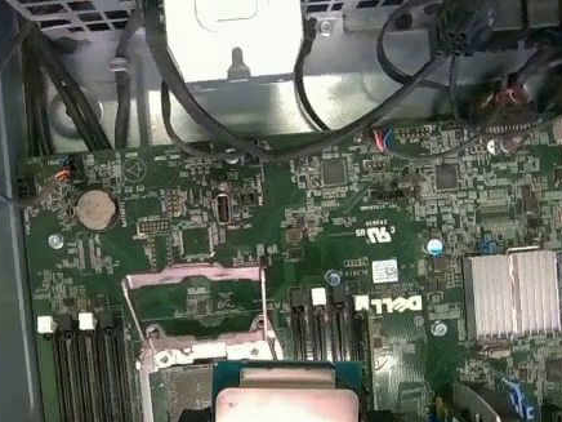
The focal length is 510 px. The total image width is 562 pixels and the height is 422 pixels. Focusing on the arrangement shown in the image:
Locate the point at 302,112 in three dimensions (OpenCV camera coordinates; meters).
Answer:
(0.011, -0.053, 0.283)

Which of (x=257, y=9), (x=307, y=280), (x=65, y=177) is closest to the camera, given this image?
(x=257, y=9)

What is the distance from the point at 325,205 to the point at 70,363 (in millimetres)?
159

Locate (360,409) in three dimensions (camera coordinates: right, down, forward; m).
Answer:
(0.023, 0.057, 0.145)

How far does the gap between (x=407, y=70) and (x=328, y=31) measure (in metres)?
0.049

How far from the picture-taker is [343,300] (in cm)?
25.2

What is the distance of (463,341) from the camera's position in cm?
27.3

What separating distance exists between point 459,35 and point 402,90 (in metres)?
0.074

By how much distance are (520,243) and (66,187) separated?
0.794ft

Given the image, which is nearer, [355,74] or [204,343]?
[204,343]

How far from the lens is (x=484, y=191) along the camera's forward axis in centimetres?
27.4

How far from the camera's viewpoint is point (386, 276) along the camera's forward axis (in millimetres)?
271

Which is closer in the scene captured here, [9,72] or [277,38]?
[277,38]

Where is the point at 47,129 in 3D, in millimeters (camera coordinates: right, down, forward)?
(-130, -45, 278)

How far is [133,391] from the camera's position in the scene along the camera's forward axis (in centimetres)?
26.4

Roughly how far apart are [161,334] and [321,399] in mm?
143

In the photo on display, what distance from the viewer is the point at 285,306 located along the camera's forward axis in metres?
0.269

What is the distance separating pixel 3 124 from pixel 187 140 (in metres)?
0.094

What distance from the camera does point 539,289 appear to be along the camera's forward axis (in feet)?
0.871

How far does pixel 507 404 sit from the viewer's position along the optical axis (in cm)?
21.6

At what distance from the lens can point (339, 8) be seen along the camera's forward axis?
10.77 inches

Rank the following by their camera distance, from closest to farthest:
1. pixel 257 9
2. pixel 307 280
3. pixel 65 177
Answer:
pixel 257 9 → pixel 65 177 → pixel 307 280

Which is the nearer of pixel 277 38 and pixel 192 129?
pixel 277 38
